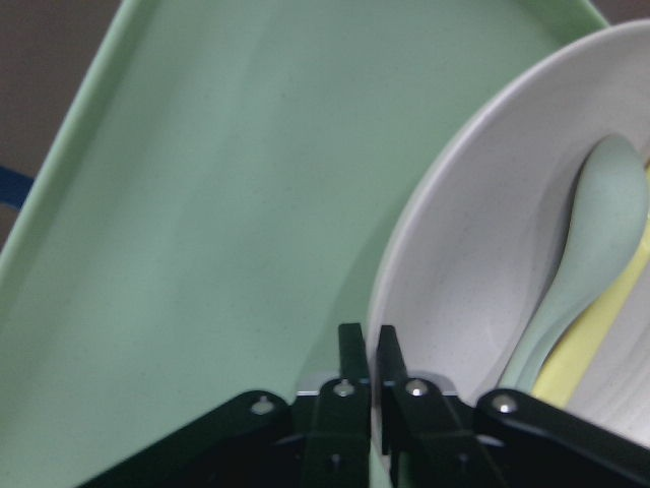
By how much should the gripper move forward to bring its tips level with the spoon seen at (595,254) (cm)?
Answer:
2.2 centimetres
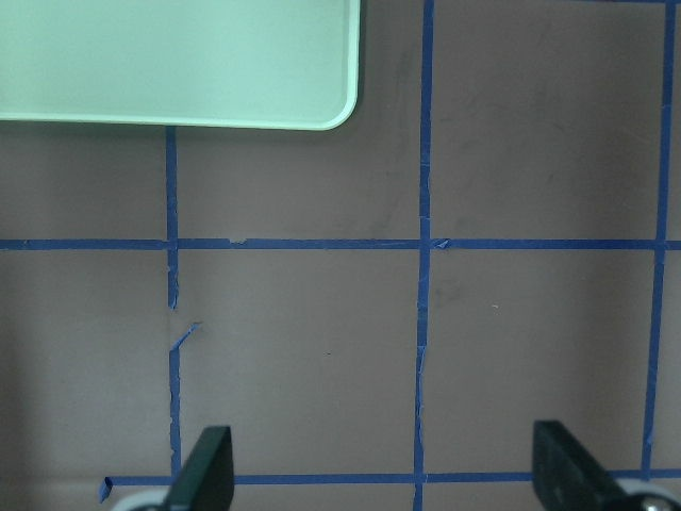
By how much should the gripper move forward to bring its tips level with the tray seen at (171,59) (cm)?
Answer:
32.0 centimetres
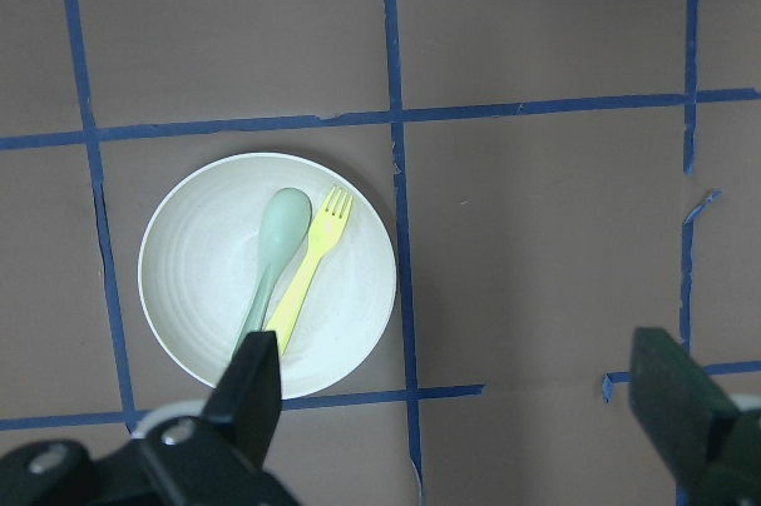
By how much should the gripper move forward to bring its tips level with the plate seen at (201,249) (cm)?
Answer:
30.2 centimetres
